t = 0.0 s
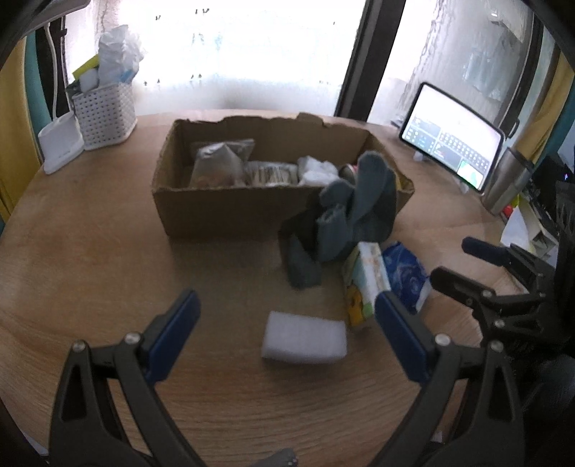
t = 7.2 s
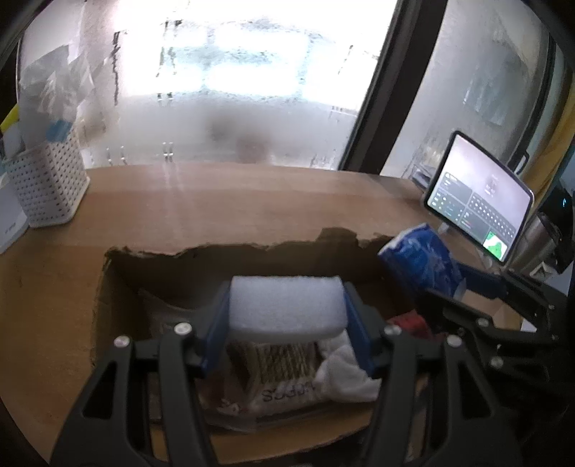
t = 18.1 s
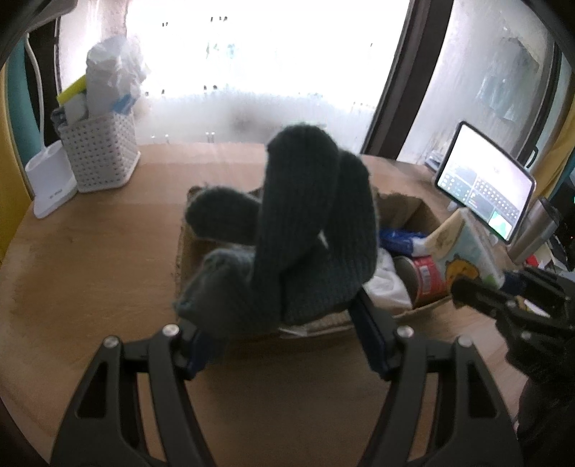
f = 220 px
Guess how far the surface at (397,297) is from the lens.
14.7 cm

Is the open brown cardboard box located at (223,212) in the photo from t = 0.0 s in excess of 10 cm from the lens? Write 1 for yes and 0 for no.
1

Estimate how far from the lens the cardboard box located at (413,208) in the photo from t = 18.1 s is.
23.1 cm

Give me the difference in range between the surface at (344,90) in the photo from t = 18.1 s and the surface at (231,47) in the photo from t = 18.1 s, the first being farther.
10.0 cm

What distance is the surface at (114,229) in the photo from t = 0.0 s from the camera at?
18.3 cm

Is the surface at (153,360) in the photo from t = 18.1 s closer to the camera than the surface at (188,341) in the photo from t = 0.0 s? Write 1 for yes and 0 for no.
1

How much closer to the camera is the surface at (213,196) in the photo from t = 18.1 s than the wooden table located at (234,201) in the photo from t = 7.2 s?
19.3 cm

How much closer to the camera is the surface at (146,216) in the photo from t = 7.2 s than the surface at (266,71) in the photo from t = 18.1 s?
10.1 cm

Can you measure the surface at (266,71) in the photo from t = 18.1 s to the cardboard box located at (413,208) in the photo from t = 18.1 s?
33.2 cm

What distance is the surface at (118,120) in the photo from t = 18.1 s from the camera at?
19.2 cm

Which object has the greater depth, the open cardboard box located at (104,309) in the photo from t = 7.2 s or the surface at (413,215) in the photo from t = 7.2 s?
the surface at (413,215) in the photo from t = 7.2 s

